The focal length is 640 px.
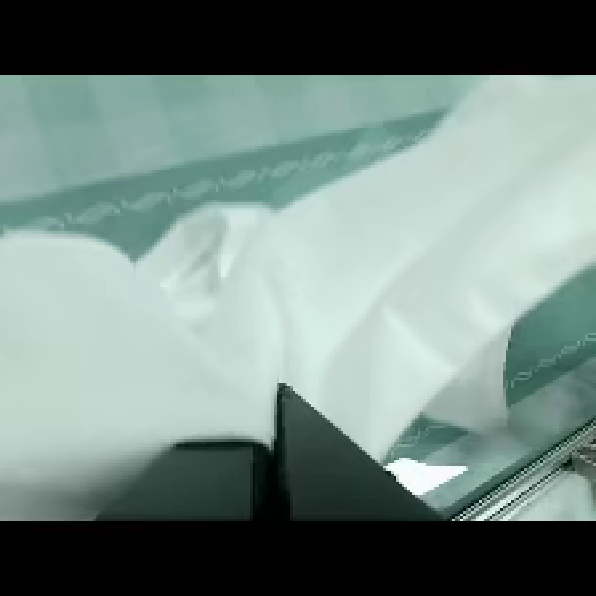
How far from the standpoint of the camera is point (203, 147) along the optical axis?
0.429 m

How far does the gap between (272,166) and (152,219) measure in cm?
9.8

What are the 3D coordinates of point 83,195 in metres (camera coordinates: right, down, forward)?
(-0.118, -0.068, 0.388)

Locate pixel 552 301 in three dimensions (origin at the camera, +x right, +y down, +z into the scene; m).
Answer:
(0.248, -0.006, 0.577)

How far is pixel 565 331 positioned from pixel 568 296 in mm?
32

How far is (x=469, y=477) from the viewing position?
1.683 feet

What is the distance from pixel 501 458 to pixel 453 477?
55mm

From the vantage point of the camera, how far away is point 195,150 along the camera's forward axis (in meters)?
0.426

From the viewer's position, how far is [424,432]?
0.495 meters

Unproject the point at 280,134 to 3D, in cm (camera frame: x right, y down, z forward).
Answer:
(0.2, -12.5, 45.7)

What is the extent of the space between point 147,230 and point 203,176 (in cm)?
5.5

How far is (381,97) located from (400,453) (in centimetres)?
27.7

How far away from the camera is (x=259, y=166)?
44.6 centimetres

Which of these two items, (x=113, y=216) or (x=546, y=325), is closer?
(x=113, y=216)

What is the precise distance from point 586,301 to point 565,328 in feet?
0.131

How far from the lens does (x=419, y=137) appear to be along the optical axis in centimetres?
51.4

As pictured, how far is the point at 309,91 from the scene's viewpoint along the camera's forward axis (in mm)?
474

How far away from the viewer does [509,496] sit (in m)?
0.531

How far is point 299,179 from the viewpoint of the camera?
459 millimetres

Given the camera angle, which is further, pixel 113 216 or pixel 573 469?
pixel 573 469
